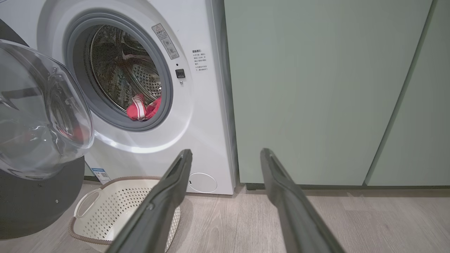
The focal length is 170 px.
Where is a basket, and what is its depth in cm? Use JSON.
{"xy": [116, 207], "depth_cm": 68.3}
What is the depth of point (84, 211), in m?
0.561
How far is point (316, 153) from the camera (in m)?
0.552
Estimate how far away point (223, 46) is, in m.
0.429
